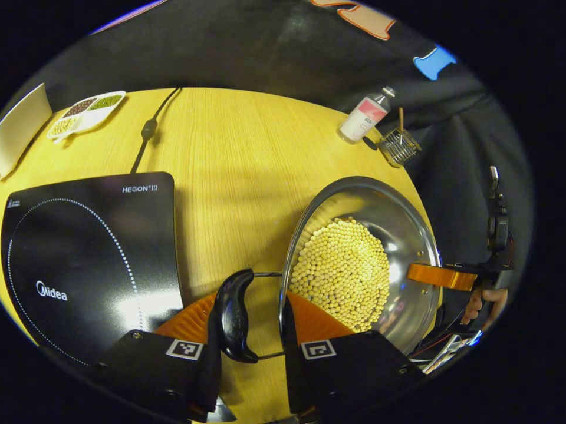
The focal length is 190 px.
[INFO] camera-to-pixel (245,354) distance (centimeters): 8.1
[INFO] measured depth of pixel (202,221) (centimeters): 18.3
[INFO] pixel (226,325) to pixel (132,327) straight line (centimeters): 7.4
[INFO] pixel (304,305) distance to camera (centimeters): 11.2
